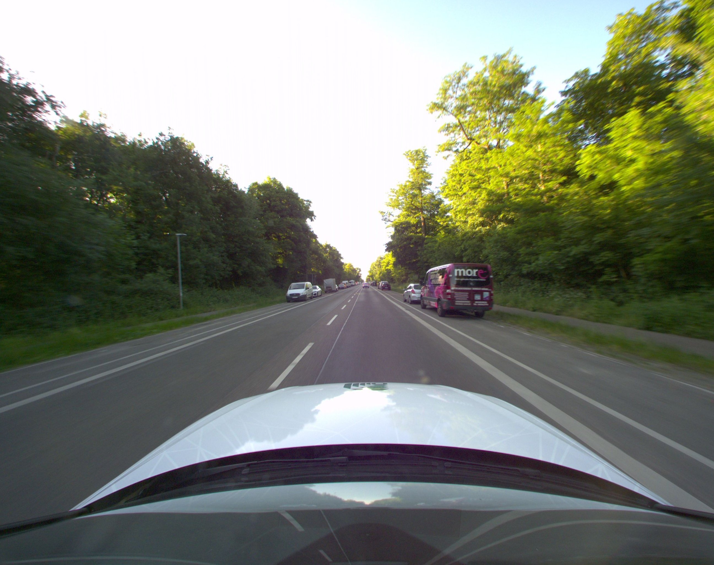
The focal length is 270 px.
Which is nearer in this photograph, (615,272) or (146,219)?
(615,272)

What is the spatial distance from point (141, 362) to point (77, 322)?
9808mm

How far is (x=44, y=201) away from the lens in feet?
31.3

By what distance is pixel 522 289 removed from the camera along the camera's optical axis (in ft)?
54.4

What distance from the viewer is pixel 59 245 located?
10888 millimetres

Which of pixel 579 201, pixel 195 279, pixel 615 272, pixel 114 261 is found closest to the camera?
pixel 579 201

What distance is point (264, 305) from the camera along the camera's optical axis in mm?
21652

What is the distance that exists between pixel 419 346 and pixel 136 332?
33.1 feet

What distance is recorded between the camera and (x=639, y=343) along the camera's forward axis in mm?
6400

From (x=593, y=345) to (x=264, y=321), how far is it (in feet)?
36.0

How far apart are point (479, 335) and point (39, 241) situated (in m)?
15.8

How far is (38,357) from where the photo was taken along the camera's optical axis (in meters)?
6.59

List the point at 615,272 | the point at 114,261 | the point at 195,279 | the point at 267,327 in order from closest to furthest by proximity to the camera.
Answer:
the point at 267,327
the point at 615,272
the point at 114,261
the point at 195,279

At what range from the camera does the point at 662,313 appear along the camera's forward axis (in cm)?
790

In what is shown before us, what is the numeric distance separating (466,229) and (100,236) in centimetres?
2635

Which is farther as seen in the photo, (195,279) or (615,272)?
(195,279)

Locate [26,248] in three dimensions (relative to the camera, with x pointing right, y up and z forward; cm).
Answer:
(-1158, 108, 921)

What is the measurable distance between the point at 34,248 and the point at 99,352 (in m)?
6.76

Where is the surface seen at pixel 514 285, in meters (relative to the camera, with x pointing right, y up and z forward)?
(11.91, -0.32, 20.92)

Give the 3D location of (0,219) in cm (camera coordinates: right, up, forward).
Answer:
(-1158, 195, 856)

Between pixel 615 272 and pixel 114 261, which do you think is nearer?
pixel 615 272

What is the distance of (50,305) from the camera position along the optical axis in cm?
1146

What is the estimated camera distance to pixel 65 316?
38.4 feet
